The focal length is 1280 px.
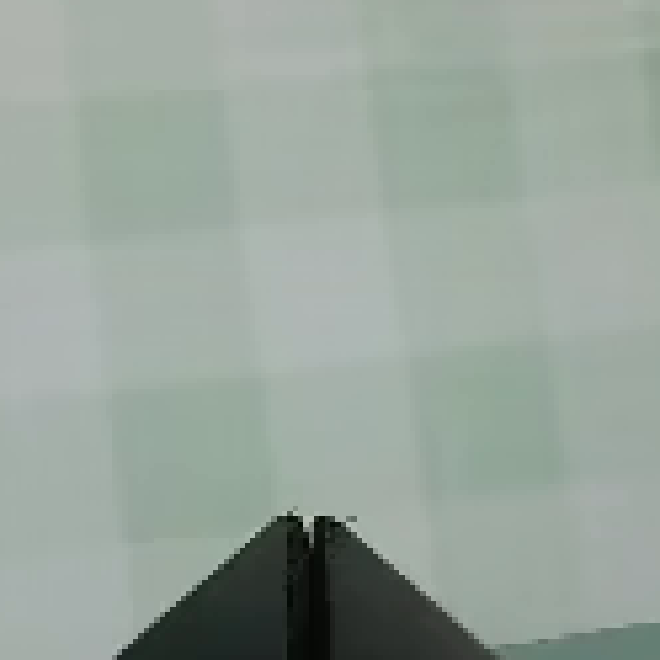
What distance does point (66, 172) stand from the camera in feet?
1.082

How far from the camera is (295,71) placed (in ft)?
1.122

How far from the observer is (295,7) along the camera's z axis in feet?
1.131

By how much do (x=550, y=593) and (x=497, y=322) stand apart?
7.2 centimetres

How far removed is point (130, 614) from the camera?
316 millimetres

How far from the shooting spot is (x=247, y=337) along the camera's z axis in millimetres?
330

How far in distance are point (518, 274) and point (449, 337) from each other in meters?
0.026

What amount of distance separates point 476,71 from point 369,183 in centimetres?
4.3

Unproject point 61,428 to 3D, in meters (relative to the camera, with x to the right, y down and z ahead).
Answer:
(-0.067, 0.025, 0.320)

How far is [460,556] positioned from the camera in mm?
328

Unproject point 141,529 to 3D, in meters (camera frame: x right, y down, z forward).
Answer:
(-0.047, 0.050, 0.319)

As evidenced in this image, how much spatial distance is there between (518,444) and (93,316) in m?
0.115

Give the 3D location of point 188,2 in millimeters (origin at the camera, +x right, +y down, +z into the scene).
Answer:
(-37, -87, 341)

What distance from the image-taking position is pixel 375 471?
12.92 inches

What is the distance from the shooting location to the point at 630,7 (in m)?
0.357

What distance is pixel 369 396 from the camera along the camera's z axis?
0.331 metres

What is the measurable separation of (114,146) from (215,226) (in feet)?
0.109

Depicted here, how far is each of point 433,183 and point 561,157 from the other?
3.6cm
